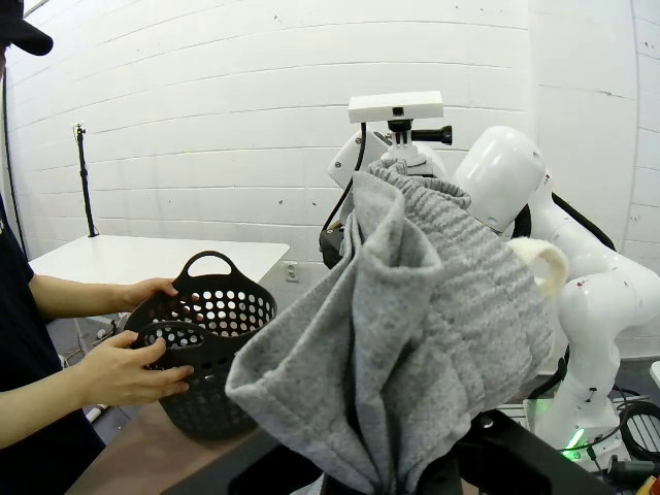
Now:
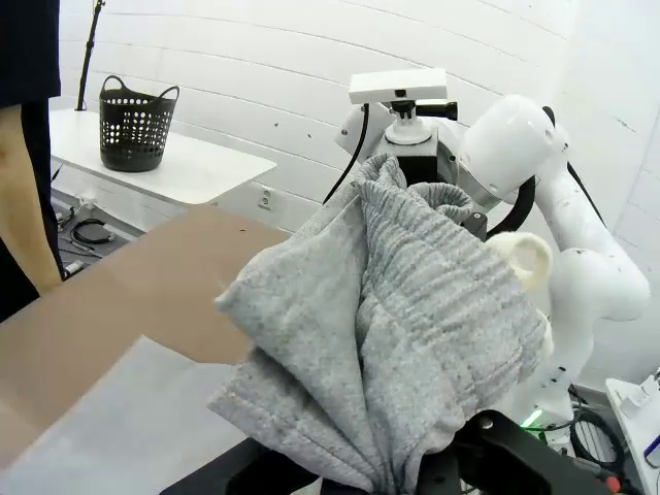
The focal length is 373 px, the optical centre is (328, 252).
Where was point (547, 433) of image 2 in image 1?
[595, 446]
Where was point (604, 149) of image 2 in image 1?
[598, 125]
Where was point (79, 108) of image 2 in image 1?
[92, 234]
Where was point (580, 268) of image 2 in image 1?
[584, 297]
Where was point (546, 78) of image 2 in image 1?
[520, 77]
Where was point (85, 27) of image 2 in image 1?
[74, 150]
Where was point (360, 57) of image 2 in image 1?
[339, 115]
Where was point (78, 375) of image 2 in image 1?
out of view
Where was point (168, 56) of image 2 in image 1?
[161, 162]
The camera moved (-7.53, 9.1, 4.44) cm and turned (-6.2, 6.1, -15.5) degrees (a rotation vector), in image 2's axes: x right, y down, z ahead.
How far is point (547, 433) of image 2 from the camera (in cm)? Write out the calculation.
Match in image 1: (595, 446)
Lens distortion: too large to triangulate
Depth ≈ 60.3 cm
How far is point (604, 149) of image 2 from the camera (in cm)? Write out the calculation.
Match in image 1: (598, 125)
Lens distortion: too large to triangulate
Depth ≈ 143.4 cm
